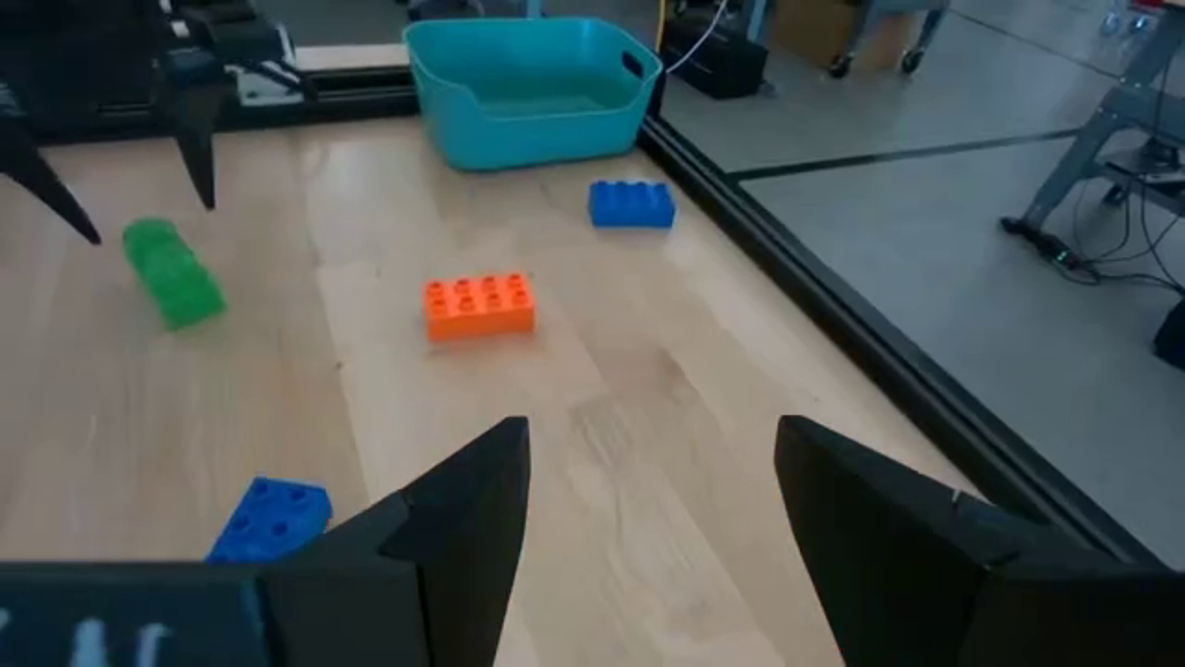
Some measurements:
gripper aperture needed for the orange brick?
1.4 inches

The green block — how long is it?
2.6 inches

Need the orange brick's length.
2.4 inches

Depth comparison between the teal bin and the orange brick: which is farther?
The teal bin

